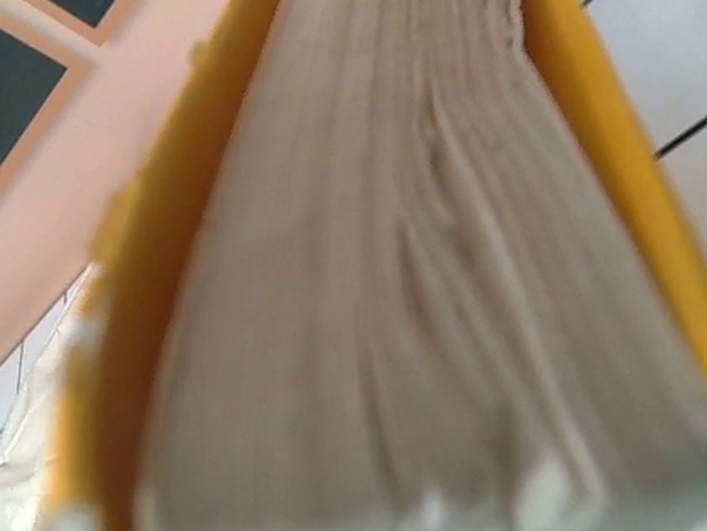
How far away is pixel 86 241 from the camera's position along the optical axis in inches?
27.07

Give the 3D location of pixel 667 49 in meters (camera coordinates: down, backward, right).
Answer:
(-0.091, -0.295, 0.133)

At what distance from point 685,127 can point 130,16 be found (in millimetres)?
426

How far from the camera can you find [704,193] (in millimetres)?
260

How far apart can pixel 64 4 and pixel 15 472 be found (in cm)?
35.5

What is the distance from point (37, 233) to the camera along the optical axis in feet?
2.19

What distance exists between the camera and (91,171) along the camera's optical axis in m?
0.63

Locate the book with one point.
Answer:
[401,321]

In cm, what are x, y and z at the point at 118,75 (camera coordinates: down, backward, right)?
(-16.1, -56.4, -20.0)

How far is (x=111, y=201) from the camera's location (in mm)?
656

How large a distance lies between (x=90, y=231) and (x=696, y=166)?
1.900ft

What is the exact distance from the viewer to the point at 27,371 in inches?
26.72

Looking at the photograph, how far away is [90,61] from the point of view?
21.67 inches

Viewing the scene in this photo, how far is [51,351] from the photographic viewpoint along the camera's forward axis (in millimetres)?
652

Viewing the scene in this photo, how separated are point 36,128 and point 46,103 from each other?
29 mm
